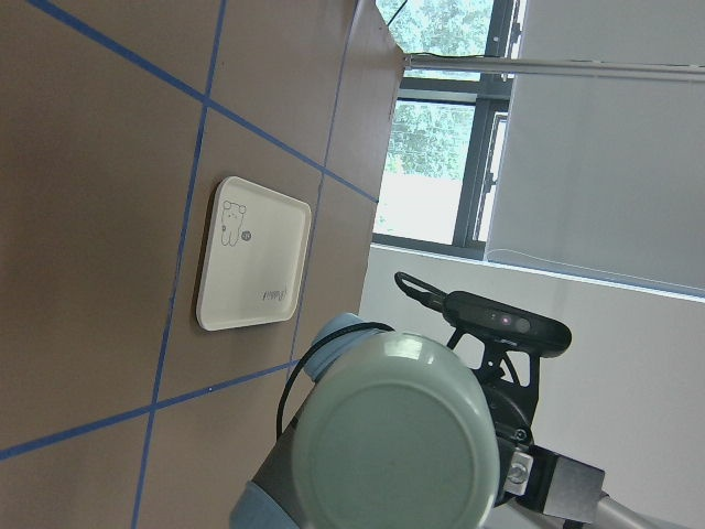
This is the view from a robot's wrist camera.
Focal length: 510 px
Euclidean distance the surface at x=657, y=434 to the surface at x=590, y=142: 1.25 m.
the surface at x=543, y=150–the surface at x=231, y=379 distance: 1.94 m.
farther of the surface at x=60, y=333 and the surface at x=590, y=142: The surface at x=590, y=142.
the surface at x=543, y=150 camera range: 2.30 m.
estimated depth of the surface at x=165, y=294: 0.65 m.
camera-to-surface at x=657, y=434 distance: 2.08 m.
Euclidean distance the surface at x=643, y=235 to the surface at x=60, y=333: 2.24 m.
